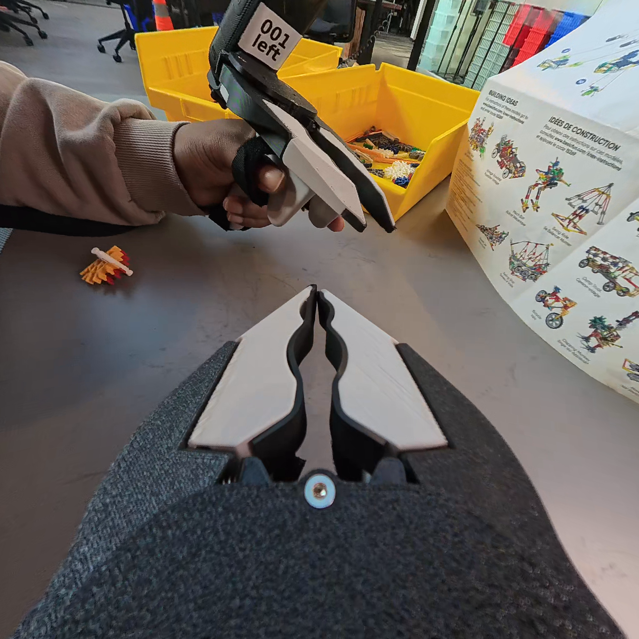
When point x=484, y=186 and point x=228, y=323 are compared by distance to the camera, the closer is point x=228, y=323.
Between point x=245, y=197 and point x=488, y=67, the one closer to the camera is point x=245, y=197.
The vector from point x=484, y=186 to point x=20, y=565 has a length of 44.2 centimeters.
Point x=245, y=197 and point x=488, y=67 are 570.3 centimeters apart.
